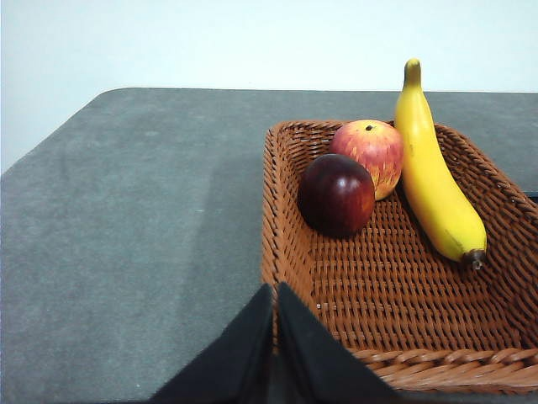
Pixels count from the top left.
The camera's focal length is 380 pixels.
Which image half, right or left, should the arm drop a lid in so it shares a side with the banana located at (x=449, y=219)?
Right.
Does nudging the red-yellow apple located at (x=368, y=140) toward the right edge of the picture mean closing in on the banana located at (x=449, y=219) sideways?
Yes.
